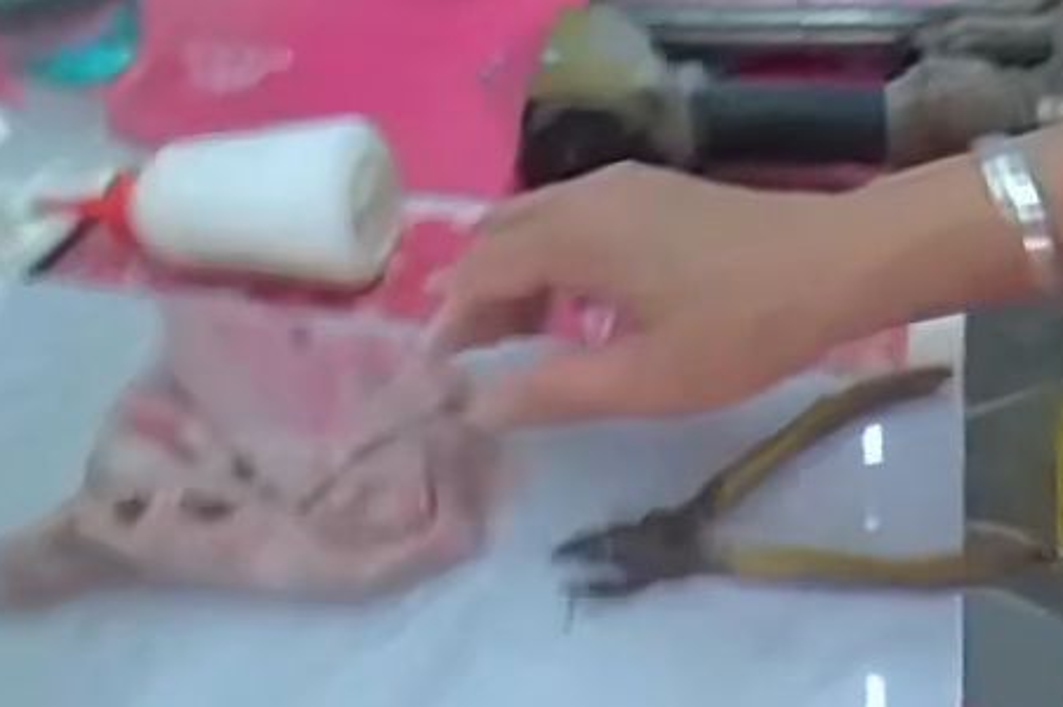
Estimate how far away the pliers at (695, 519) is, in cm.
46.0
